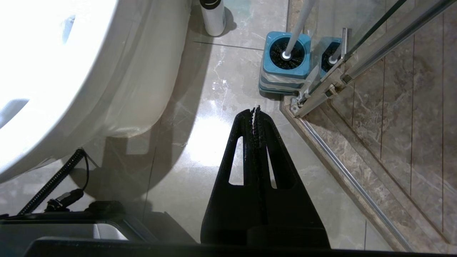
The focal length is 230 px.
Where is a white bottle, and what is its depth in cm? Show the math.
Location: (213, 16)
Opposite edges: (203, 19), (225, 14)
Size in pixels = √((225 − 203)² + (19 − 14)²) = 23 px
True size ≈ 6.1 cm
Distance = focal length × true size / size in pixels = 230 × 6.1 / 23 = 61.0 cm
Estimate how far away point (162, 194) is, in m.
0.635
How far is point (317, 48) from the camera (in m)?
0.459
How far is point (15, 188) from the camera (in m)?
0.664
